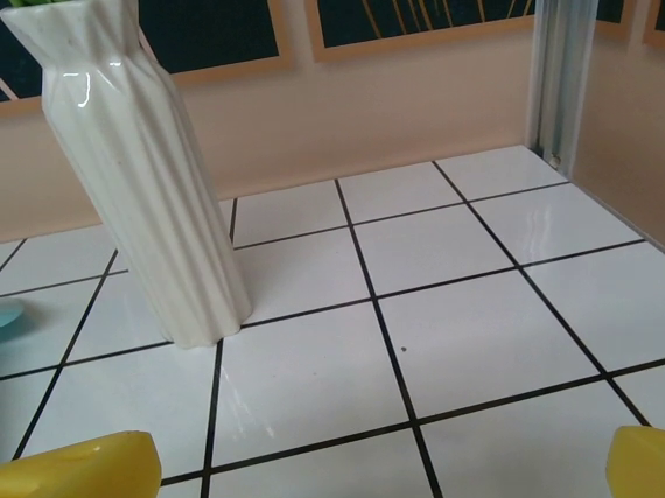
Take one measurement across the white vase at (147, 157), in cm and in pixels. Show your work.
True size ~ 5.7 cm
Endpoints: (84, 187), (194, 137)
Size in pixels = sqrt((194 - 84)**2 + (187 - 137)**2) = 121 px
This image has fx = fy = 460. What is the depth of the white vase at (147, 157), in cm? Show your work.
Depth = focal length * true size / size in pixels = 460 * 5.7 / 121 = 21.7 cm
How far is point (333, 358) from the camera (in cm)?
26.3
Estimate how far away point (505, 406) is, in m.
0.223
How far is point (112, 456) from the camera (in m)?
0.079
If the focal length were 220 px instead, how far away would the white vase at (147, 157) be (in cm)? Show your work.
Depth = focal length * true size / size in pixels = 220 * 5.7 / 121 = 10.4 cm
